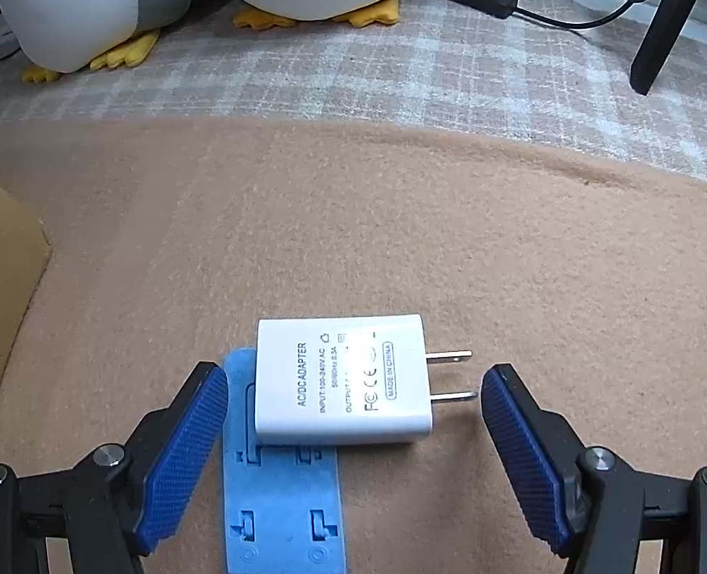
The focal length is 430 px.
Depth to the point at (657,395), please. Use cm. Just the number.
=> 12.0
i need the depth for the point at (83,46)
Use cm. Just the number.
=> 22.3
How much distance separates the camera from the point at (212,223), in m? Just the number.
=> 0.172
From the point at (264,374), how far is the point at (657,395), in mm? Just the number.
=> 130
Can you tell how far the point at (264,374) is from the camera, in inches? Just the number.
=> 4.4
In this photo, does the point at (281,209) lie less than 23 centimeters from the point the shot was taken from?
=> yep
